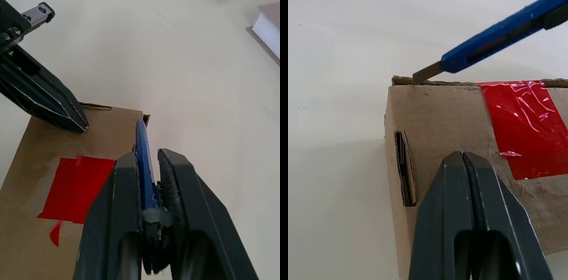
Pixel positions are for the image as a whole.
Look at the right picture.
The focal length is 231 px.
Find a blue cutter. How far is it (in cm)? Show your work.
Position in the image: (505, 33)
Edge pixels: (497, 23), (507, 46)
Size in pixels = sqrt((507 - 497)^2 + (46 - 23)^2) = 25 px
Physical size: about 1.1 cm
Depth = focal length * physical size / size in pixels = 231 * 1.1 / 25 = 10.2 cm
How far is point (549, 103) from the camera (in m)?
0.131
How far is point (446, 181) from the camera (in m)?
0.070
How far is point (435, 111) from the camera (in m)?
0.113
